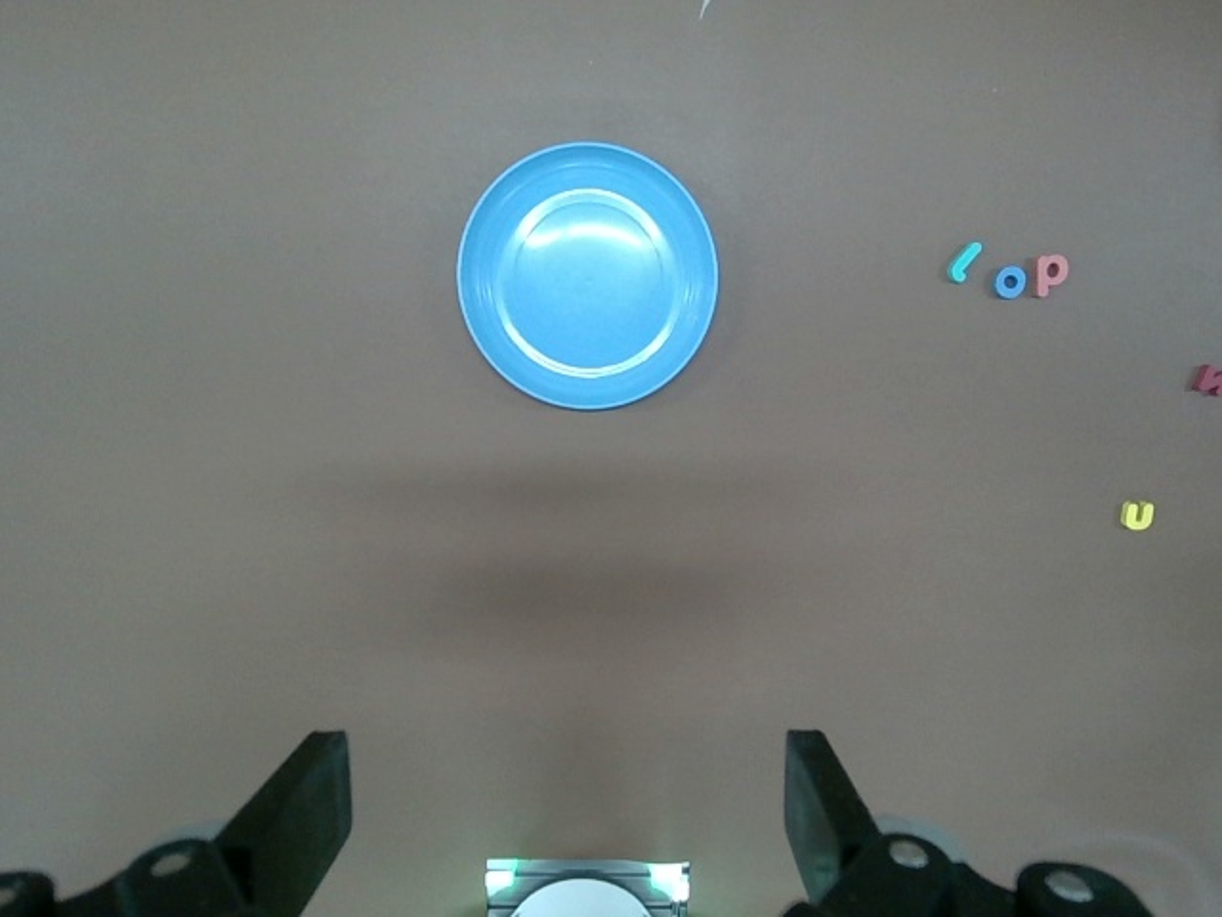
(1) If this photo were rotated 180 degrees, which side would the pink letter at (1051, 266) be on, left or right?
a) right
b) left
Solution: b
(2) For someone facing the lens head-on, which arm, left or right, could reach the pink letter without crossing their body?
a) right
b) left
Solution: b
